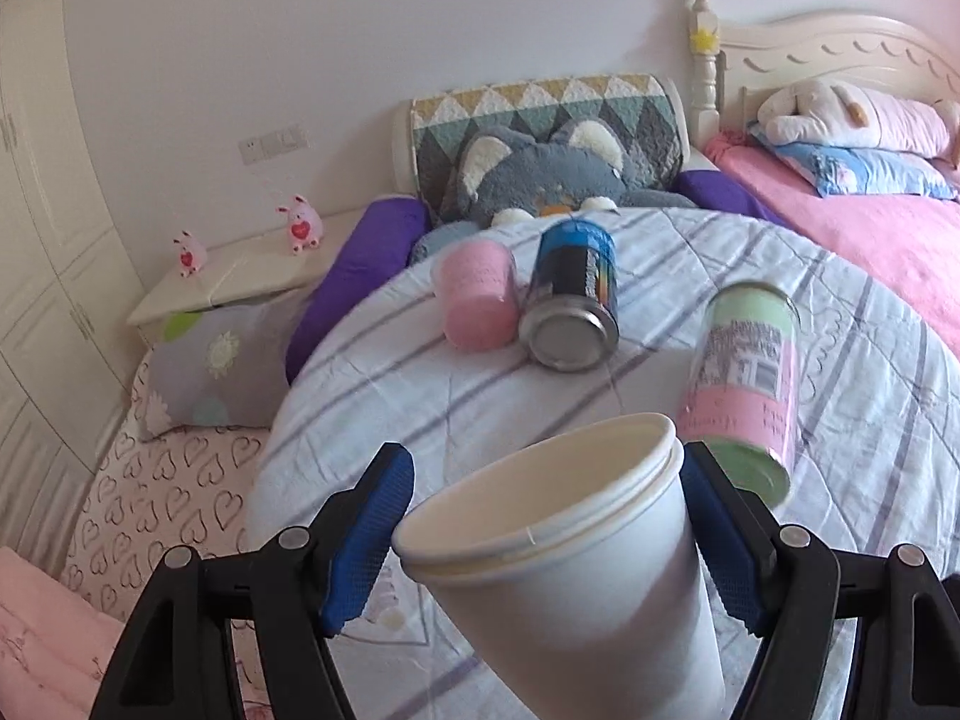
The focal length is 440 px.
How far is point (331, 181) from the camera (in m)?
1.188
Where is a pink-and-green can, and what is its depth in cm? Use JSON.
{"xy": [737, 406], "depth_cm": 17.7}
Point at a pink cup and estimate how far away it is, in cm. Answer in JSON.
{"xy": [473, 278], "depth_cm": 30.0}
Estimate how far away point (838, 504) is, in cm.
18.5
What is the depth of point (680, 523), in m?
0.084
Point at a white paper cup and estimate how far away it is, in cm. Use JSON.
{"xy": [560, 557], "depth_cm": 6.7}
